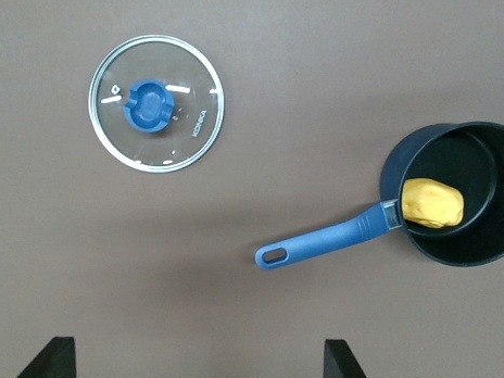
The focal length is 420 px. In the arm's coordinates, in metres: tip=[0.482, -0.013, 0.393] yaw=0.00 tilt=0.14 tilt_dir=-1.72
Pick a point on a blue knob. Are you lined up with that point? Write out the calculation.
Blue knob: pixel (149, 108)
Where the gripper would land: (226, 168)
Error right in the picture ≈ -0.088 m
Error up in the picture ≈ 0.081 m
Picture right, in the arm's axes = (cos(yaw), sin(yaw)) = (cos(0.00), sin(0.00)) = (1.000, 0.000)
Picture up, in the arm's axes = (-sin(yaw), cos(yaw)) = (0.000, 1.000)
Move = error right × picture right + error up × picture up = -0.088 × (1.000, 0.000) + 0.081 × (0.000, 1.000) = (-0.088, 0.081) m
Target = tip + move = (0.482, -0.013) + (-0.088, 0.081) = (0.394, 0.068) m
Length of the move = √((-0.088)² + 0.081²) = 0.120 m
Lined up (within 0.02 m)? 0.120 ≥ 0.02, so no
